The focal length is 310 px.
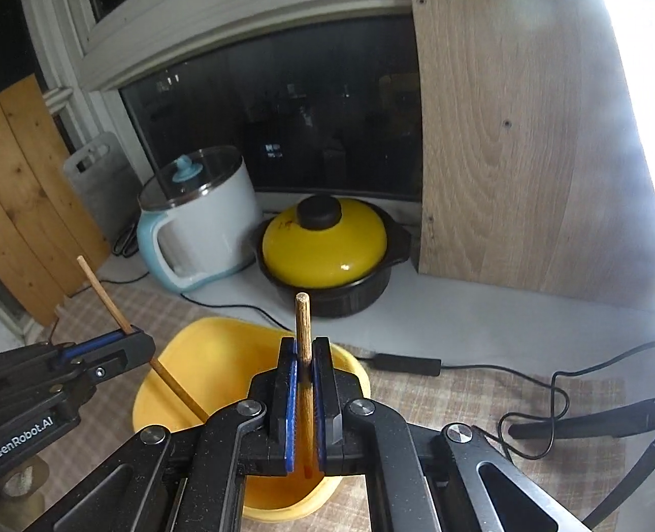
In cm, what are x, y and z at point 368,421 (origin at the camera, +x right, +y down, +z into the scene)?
(1.0, 3.8, 6.9)

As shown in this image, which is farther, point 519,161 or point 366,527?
point 519,161

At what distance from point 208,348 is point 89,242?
1.696 feet

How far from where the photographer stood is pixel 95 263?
0.533m

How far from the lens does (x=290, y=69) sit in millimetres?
385

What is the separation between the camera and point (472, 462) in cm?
5.3

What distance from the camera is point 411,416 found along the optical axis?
0.270 meters

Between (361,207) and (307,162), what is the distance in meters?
0.186

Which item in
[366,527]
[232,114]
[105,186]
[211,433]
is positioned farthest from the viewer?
[105,186]

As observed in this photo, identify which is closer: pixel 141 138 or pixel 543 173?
pixel 543 173

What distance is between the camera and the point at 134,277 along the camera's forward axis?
490 mm

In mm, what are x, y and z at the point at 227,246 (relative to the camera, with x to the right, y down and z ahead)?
(-138, -27, 419)

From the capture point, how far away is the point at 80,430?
27.7cm

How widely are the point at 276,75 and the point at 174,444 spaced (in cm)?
47.0

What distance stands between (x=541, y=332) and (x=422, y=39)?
34.2 cm

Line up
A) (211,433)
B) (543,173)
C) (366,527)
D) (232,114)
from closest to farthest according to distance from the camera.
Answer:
1. (211,433)
2. (366,527)
3. (543,173)
4. (232,114)

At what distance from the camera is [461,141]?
11.02 inches

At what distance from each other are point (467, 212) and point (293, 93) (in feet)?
0.978

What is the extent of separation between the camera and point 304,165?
0.508 meters

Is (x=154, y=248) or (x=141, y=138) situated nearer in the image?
(x=154, y=248)

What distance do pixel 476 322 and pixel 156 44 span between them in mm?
587

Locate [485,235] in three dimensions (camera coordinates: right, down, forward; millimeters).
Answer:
(185, -35, 331)

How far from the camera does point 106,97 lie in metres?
0.463
